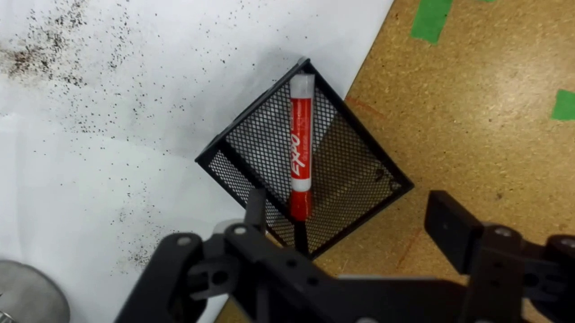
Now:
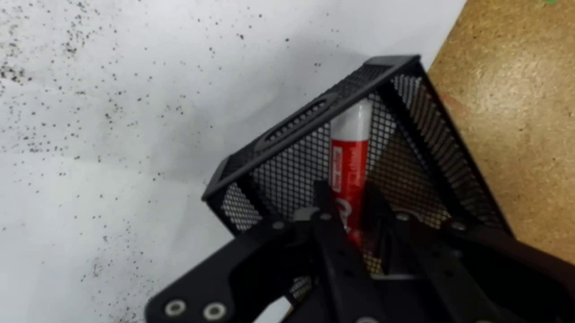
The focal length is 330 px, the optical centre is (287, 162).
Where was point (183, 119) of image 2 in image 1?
[184, 114]
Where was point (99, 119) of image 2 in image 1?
[128, 111]
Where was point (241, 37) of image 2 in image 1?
[223, 61]
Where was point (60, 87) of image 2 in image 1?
[104, 90]
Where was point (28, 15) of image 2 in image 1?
[87, 43]
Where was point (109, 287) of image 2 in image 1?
[130, 230]
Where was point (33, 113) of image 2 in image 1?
[86, 106]
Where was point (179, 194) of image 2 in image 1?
[180, 165]
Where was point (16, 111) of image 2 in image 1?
[75, 105]
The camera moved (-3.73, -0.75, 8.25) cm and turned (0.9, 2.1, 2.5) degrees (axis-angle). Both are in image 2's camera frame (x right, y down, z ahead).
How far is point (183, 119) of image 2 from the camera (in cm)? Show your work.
Match in image 1: (184, 114)
Lens distortion: small
Without the rotation = (184, 114) rotated by (-0.9, -2.1, -2.5) degrees = (169, 124)
Disparity in x = 169 - 183 = -14 px
Pixels from centre = 169 - 287 = -118 px
Depth = (focal length * move right - pixels from centre * move ahead) / disparity = (330 * (-3.73) - (-118) * 8.25) / (-14) = (-1230.9 - (-973.5)) / (-14) = -257.4 / (-14) = 18.4 cm
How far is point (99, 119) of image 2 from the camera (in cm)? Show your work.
Match in image 1: (128, 111)
Lens distortion: small
Without the rotation = (128, 111) rotated by (-0.9, -2.1, -2.5) degrees = (111, 123)
Disparity in x = 111 - 99 = 12 px
Pixels from centre = 111 - 287 = -176 px
Depth = (focal length * move right - pixels from centre * move ahead) / disparity = (330 * (-3.73) - (-176) * 8.25) / 12 = (-1230.9 - (-1452)) / 12 = 221.1 / 12 = 18.4 cm
